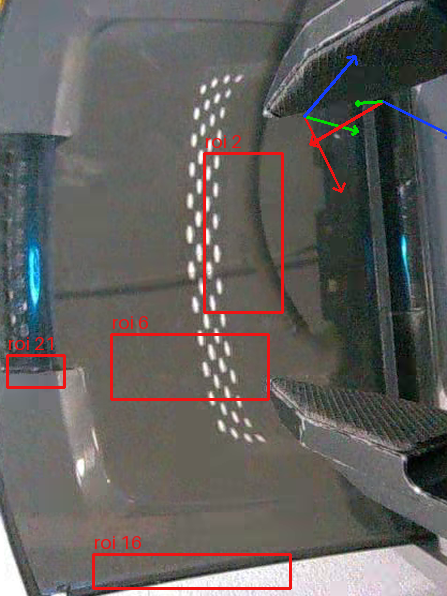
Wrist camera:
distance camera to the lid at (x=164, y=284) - 28.5 centimeters.
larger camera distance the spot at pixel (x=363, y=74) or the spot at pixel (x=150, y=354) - The spot at pixel (x=150, y=354).
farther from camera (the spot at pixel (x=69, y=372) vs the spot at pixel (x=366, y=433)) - The spot at pixel (x=69, y=372).
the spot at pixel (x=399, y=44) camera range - 7.5 centimeters.
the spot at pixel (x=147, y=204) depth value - 28.8 centimeters.
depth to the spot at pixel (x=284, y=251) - 31.3 centimeters.
